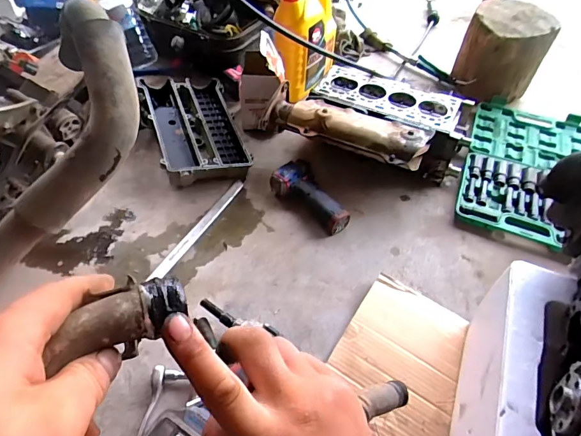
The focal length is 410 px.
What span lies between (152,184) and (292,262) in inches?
15.31

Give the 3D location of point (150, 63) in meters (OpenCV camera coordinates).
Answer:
(-0.432, -0.475, 1.244)

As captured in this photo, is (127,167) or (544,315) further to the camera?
(127,167)

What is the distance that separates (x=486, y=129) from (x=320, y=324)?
2.394ft

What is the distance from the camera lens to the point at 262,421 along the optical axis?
22.2cm

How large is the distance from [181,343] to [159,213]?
73.2cm

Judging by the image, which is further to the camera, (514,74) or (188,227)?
(514,74)

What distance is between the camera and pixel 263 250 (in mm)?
850

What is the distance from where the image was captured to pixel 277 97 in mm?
945

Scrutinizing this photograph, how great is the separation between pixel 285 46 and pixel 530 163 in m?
0.688

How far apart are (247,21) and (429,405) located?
3.651 ft

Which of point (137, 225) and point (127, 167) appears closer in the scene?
point (137, 225)

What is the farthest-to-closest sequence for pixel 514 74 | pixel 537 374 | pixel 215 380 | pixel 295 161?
pixel 514 74, pixel 295 161, pixel 537 374, pixel 215 380

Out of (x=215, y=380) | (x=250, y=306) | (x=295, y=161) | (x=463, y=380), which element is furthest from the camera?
(x=295, y=161)

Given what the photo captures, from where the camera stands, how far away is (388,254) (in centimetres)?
85.0

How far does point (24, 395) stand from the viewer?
15.9 cm

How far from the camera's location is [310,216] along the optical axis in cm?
90.3

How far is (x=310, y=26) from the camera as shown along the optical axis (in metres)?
1.034

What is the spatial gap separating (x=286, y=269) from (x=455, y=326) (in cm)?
32.9

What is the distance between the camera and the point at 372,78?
1041 mm

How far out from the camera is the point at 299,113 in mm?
923

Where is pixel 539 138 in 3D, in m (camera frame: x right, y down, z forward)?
(0.667, -0.214, 1.096)

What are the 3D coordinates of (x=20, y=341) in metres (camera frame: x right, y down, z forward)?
(-0.114, 0.052, 0.172)
